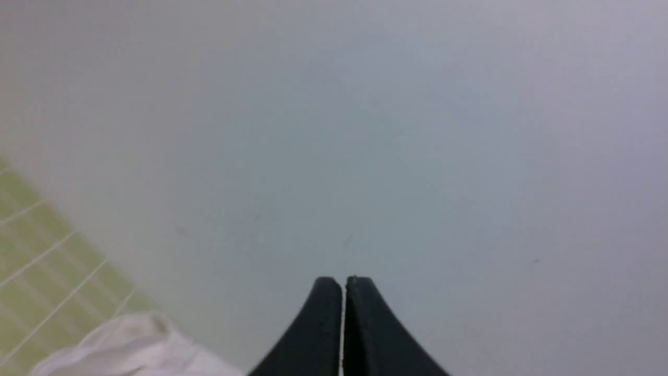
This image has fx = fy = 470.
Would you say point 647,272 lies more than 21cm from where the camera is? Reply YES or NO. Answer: YES
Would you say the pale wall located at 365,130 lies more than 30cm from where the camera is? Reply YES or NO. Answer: YES
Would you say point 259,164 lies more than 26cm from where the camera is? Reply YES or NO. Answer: YES
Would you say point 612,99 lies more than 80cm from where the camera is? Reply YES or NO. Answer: NO
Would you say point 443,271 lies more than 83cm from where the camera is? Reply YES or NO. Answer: NO
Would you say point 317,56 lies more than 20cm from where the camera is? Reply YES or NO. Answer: YES
